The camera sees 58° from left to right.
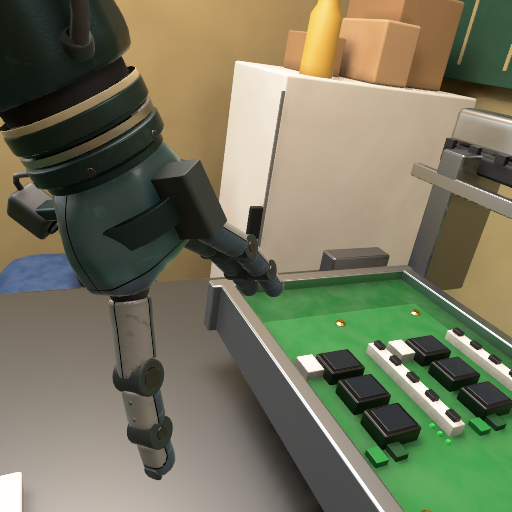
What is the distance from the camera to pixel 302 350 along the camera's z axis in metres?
0.67

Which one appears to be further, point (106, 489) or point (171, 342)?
point (171, 342)

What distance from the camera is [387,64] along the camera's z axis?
156.7cm

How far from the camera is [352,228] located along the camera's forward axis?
1.79 metres

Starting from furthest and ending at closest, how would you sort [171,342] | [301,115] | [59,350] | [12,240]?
[12,240] → [301,115] → [171,342] → [59,350]

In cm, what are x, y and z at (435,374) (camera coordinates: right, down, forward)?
(25.3, 16.7, 65.3)

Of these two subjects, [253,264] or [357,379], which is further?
[357,379]

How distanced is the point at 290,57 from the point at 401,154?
544 millimetres

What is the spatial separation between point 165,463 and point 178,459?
0.47 meters

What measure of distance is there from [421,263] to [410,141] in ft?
2.71

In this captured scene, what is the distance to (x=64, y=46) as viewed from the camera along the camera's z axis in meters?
0.15

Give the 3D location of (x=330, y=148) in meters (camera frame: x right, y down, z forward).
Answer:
(0.255, -0.367, 1.586)

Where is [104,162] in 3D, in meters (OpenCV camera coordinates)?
(-0.057, -0.035, 0.173)

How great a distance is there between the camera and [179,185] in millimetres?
183

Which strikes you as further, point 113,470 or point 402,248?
point 402,248

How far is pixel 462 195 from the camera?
3.067 ft

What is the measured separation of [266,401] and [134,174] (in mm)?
516

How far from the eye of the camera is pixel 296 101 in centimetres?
145.8

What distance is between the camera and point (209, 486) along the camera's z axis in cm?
62.1

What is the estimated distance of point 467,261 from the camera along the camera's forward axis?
1.08m

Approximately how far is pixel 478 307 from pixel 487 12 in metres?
1.19

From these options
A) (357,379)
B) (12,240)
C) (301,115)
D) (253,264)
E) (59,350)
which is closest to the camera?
(253,264)

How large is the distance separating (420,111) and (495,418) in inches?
52.71
